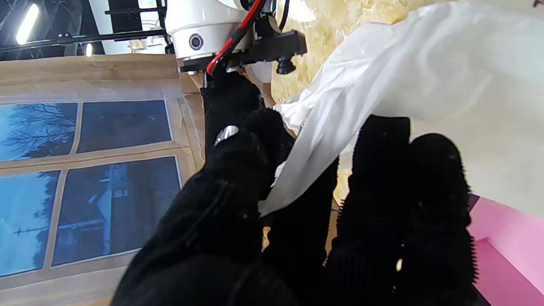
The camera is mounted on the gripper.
- Is the spot at x=310, y=38 less than 10 inches away from where the picture was taken? Answer yes or no.
- No.
- depth of the spot at x=88, y=208
I need it in inches.
- 22.3 inches, roughly.
- From where the camera sits, does the spot at x=106, y=242 lie nearer than the spot at x=116, y=7? Answer yes or no.
- Yes.
